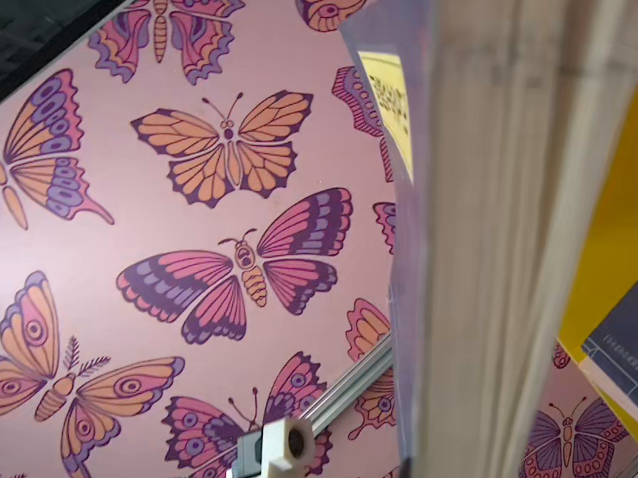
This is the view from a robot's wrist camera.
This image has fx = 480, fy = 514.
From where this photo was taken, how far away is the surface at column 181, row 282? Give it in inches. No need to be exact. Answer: ~29 in
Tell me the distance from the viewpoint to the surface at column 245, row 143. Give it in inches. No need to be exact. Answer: ~28 in
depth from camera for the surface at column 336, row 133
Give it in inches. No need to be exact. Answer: ~27 in
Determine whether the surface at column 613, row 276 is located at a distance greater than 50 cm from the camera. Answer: no
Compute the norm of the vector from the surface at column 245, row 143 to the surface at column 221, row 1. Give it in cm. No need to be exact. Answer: ~18 cm
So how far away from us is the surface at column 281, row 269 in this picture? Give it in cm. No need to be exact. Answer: ~72 cm
